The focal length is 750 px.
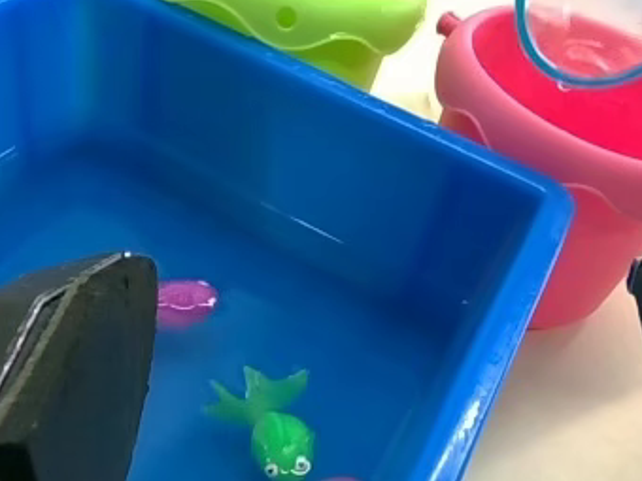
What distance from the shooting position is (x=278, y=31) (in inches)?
10.35

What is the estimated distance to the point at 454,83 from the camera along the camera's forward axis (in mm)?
262

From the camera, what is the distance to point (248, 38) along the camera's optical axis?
267 mm

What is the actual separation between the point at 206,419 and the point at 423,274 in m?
0.10

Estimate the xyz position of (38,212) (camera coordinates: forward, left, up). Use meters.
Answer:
(0.277, 0.105, 0.010)

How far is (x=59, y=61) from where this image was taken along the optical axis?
0.903ft

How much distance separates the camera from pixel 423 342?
26.2 cm

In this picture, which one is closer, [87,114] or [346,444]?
[346,444]

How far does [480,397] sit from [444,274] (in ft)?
0.32

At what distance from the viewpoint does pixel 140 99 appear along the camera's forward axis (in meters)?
0.29

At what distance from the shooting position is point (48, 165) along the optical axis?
0.28 m

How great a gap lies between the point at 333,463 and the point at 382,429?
2.3 cm

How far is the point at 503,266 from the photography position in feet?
0.73

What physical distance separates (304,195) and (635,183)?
11.7 cm

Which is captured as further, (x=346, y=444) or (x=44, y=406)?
(x=346, y=444)

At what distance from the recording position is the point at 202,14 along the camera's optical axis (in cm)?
27.1

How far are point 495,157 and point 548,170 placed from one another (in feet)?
0.07

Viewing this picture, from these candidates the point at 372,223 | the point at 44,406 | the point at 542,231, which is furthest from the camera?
the point at 372,223

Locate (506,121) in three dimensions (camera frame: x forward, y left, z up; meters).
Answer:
(0.250, -0.062, 0.040)

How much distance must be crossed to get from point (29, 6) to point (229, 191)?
93 millimetres

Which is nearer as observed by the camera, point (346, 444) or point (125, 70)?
point (346, 444)

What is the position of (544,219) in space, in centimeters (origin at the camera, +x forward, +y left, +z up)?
(22.2, -6.7, 0.6)

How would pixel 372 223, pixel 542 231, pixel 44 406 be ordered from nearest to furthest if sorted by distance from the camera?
pixel 44 406, pixel 542 231, pixel 372 223
